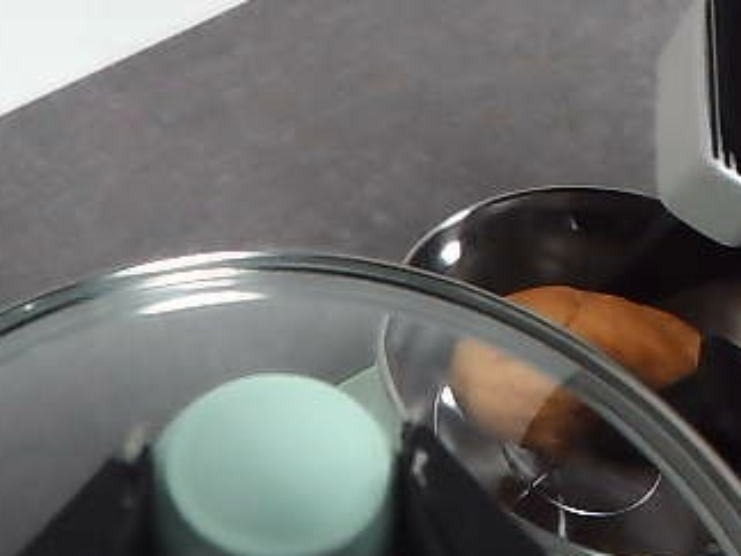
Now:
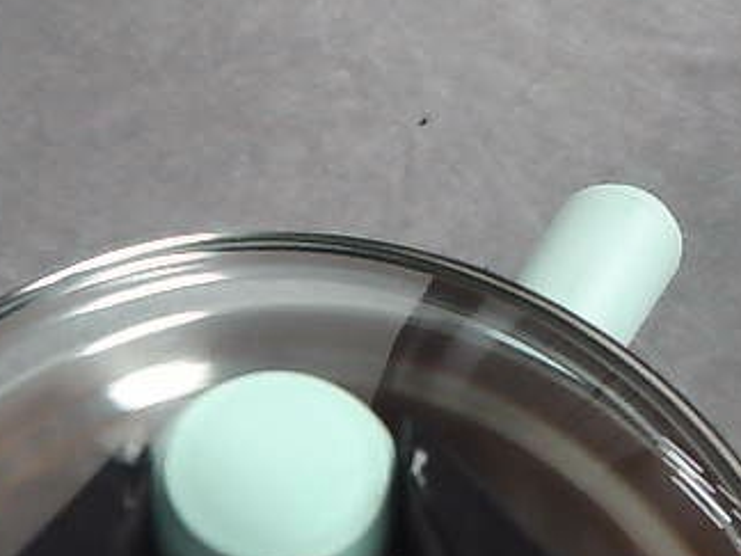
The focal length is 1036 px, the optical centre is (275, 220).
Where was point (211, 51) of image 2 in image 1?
[549, 48]
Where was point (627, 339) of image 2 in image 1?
out of view
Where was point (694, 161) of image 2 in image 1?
out of view
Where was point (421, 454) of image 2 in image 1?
on the gripper
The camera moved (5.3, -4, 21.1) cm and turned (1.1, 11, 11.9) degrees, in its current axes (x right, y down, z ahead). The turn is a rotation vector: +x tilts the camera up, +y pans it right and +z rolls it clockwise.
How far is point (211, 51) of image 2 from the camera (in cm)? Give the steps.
Match in image 1: (549, 48)
Lens distortion: small
Without the rotation = (549, 48) rotated by (-1.1, -11, -11.9) degrees = (307, 42)
Disparity in x = 307 − 211 = 96 px
Pixels from centre = 307 − 275 = 32 px
Depth = (focal length × move right − pixels from centre × move ahead) ÷ disparity = (1036 × 5.3 − 32 × 21.1) ÷ 96 = (5490.8 − 675.2) ÷ 96 = 4815.6 ÷ 96 = 50.2 cm
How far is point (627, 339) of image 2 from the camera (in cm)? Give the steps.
Match in image 1: out of view, so can't triangulate
Depth ≈ 24.4 cm
